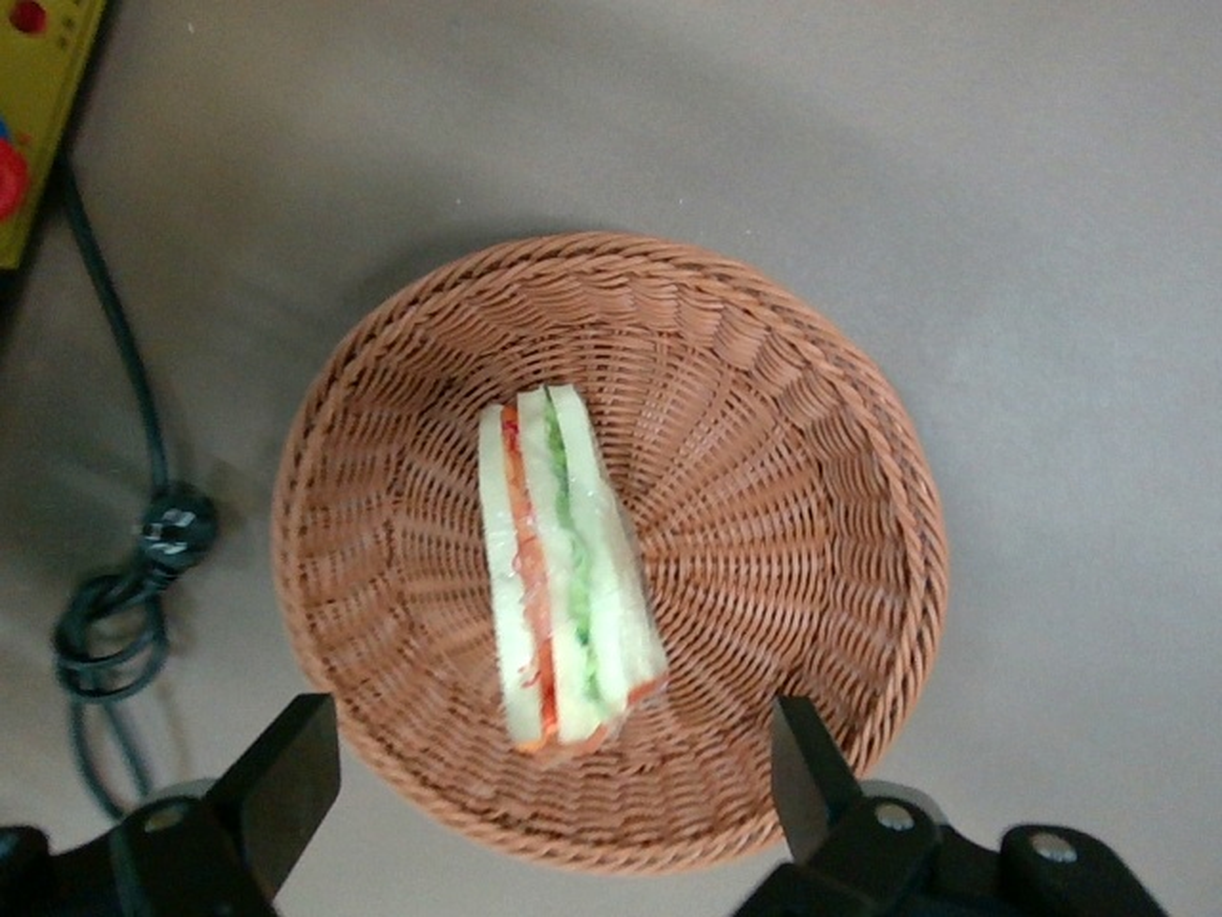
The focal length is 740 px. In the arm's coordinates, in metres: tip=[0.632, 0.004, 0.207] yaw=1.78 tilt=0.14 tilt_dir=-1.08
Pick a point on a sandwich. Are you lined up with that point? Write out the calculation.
Sandwich: pixel (558, 574)
Where the gripper would land: (627, 533)
Error right in the image ~ -0.024 m
Error up in the image ~ -0.010 m
Image right, in the arm's axes = (cos(yaw), sin(yaw)) = (cos(1.78), sin(1.78)) = (-0.208, 0.978)
Image up, in the arm's axes = (-sin(yaw), cos(yaw)) = (-0.978, -0.208)
Move = error right * image right + error up * image up = -0.024 * (-0.208, 0.978) + (-0.010) * (-0.978, -0.208) = (0.015, -0.021) m
Goal = tip + move = (0.632, 0.004) + (0.015, -0.021) = (0.647, -0.017) m
Length of the move = sqrt(0.015**2 + (-0.021)**2) = 0.026 m
Lined up (within 0.02 m)? 0.026 >= 0.02, so no
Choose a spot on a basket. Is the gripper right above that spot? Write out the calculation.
Basket: pixel (802, 516)
Where the gripper would land: (627, 533)
Error right in the image ~ 0.074 m
Error up in the image ~ -0.008 m (measured in the arm's xy plane; from this camera angle, the point appears above the landing spot)
Image right, in the arm's axes = (cos(yaw), sin(yaw)) = (cos(1.78), sin(1.78)) = (-0.208, 0.978)
Image up, in the arm's axes = (-sin(yaw), cos(yaw)) = (-0.978, -0.208)
Move = error right * image right + error up * image up = 0.074 * (-0.208, 0.978) + (-0.008) * (-0.978, -0.208) = (-0.008, 0.074) m
Goal = tip + move = (0.632, 0.004) + (-0.008, 0.074) = (0.624, 0.078) m
Length of the move = sqrt((-0.008)**2 + 0.074**2) = 0.074 m
Lined up (within 0.02 m)? 0.074 >= 0.02, so no
